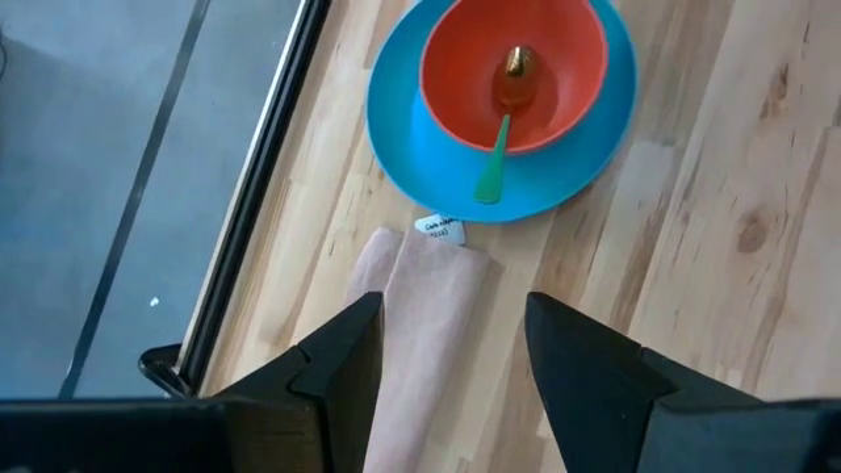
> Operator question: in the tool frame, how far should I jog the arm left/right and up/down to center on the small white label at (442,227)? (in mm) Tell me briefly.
Go 7 mm to the right and 77 mm down.
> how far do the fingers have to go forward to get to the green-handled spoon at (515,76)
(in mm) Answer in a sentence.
The approach depth from the fingertips to the green-handled spoon at (515,76) is about 324 mm.
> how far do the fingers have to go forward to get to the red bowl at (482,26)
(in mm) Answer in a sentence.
The approach depth from the fingertips to the red bowl at (482,26) is about 334 mm.
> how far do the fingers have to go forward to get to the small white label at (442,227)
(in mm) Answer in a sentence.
The approach depth from the fingertips to the small white label at (442,227) is about 303 mm.
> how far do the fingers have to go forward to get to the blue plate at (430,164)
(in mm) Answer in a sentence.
The approach depth from the fingertips to the blue plate at (430,164) is about 334 mm.
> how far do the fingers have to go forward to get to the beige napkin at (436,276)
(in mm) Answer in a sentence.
The approach depth from the fingertips to the beige napkin at (436,276) is about 277 mm.
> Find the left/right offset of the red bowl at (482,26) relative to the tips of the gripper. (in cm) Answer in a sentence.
In the left-right direction, the red bowl at (482,26) is displaced from the claw by 4.2 cm to the right.
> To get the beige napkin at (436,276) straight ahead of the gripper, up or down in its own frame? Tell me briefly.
Go down.
